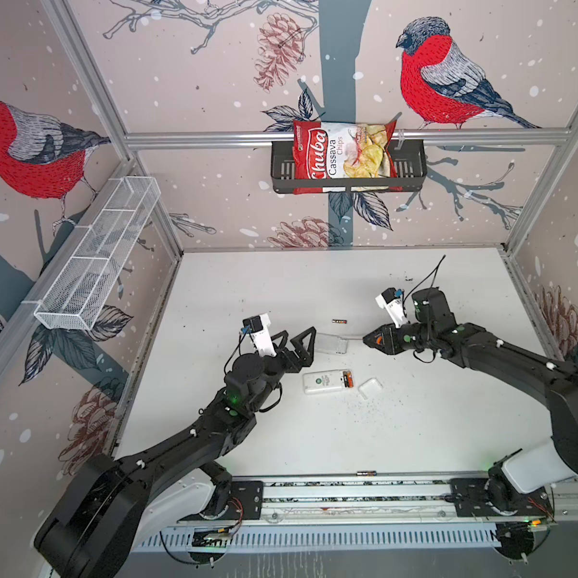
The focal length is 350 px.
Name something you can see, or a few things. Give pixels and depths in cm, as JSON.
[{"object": "red cassava chips bag", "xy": [321, 150], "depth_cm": 88.4}]
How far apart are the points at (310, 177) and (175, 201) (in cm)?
50.2
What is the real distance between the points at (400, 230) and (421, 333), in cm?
56.5
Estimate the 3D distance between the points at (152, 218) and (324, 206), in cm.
55.9
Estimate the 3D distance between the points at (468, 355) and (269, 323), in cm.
39.0
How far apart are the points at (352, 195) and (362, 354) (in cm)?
50.7
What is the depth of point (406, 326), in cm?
78.1
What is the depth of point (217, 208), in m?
1.138
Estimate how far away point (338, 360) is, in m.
0.961
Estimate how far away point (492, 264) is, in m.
1.195
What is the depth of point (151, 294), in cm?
114.6
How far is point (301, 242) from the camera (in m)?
1.264
